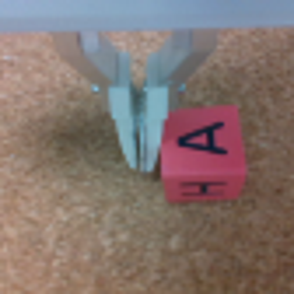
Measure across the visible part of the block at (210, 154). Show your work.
Physical size ≈ 3.3 cm
Opposite edges: (162, 154), (243, 154)
Size in the image = 243 - 162 = 81 px
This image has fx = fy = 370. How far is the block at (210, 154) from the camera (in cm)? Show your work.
Distance = focal length * physical size / size in the image = 370 * 3.3 / 81 = 15.1 cm
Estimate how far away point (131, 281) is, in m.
0.17
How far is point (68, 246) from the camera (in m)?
0.18
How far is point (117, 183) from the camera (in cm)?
19.5
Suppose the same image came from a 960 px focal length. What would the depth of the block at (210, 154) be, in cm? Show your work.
Distance = focal length * physical size / size in the image = 960 * 3.3 / 81 = 39.1 cm
